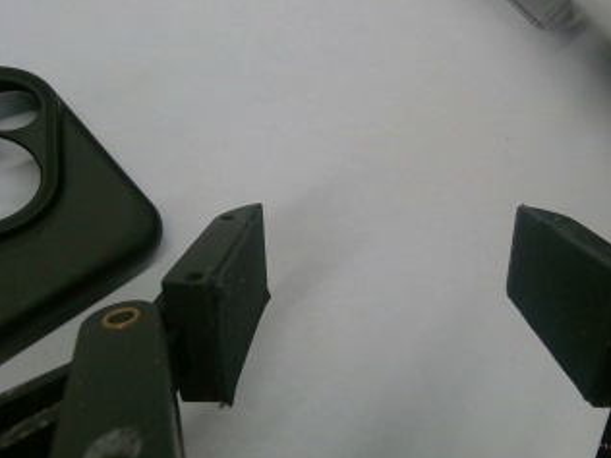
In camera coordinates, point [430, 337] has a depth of 16 centimeters.
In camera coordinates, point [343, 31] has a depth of 22 centimeters.
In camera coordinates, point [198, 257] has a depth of 8 centimeters.
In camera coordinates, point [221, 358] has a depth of 8 centimeters.
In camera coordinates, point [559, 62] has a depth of 29 centimeters.
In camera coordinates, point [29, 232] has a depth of 12 centimeters.
